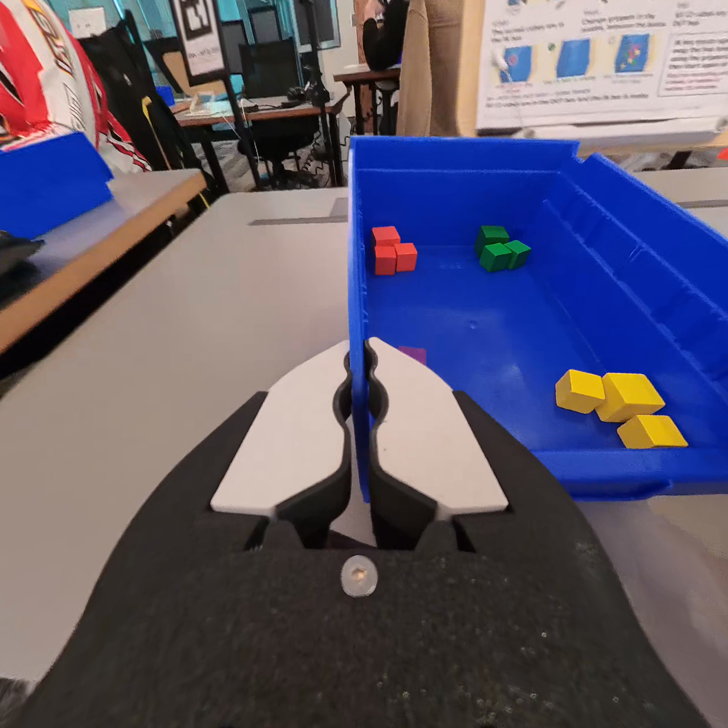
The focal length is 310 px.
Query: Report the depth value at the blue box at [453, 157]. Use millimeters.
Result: 290 millimeters
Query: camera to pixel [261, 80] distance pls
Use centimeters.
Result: 243.5 centimeters
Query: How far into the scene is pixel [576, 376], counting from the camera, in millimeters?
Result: 208 millimeters
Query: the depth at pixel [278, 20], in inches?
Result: 92.2 inches
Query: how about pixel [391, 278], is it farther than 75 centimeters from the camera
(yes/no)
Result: No
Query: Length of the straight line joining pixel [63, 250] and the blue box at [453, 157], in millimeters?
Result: 527 millimeters
